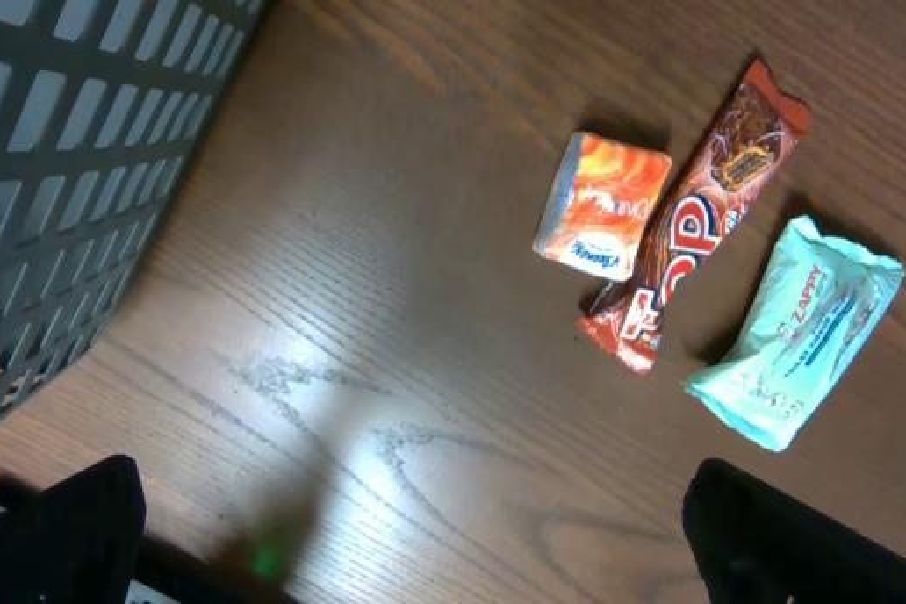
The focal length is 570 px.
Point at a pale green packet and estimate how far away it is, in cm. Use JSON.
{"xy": [829, 285], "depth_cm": 30.8}
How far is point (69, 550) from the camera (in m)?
0.080
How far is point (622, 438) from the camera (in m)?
0.375
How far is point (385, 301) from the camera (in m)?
0.367
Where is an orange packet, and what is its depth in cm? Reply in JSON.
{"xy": [610, 176], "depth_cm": 30.9}
